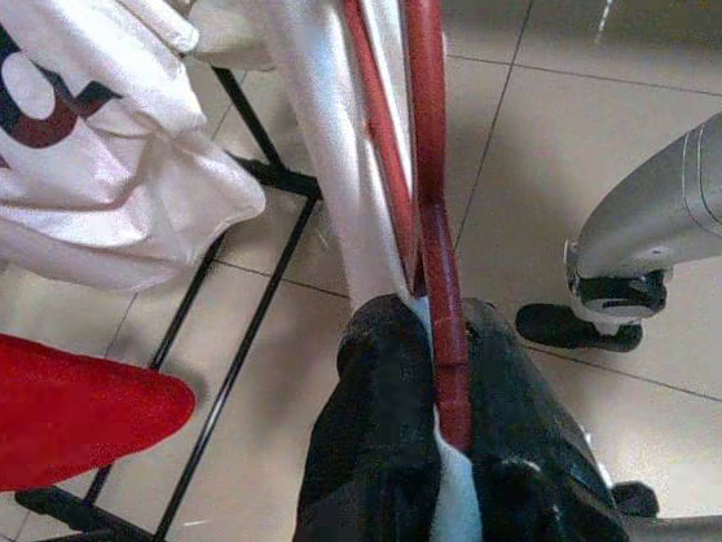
Q: Less than 67 centimeters from the camera: is that where the spot at column 154, row 312 is?
(1) Yes (2) No
A: (2)
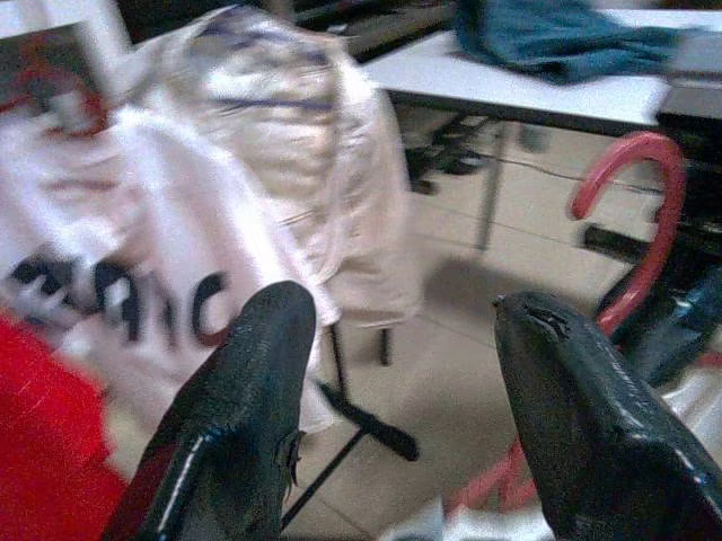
Q: Less than 90 centimeters from the camera: is that where the spot at column 202, row 179 is?
(1) No (2) Yes
A: (2)
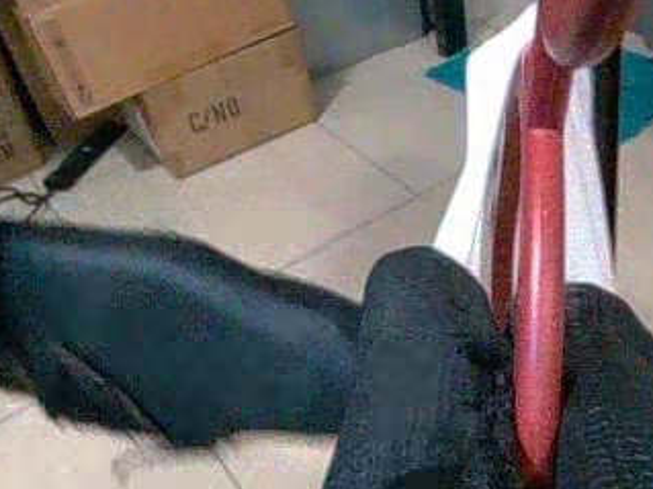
Q: Less than 5 centimeters from the camera: is that where the spot at column 457, row 348 is?
(1) No (2) Yes
A: (1)
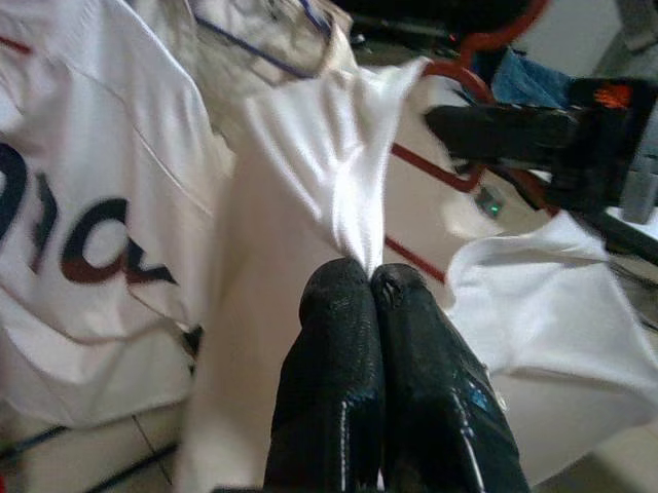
Q: Less than 6 centimeters from the camera: is that where the spot at column 321, row 147 is?
(1) No (2) Yes
A: (1)
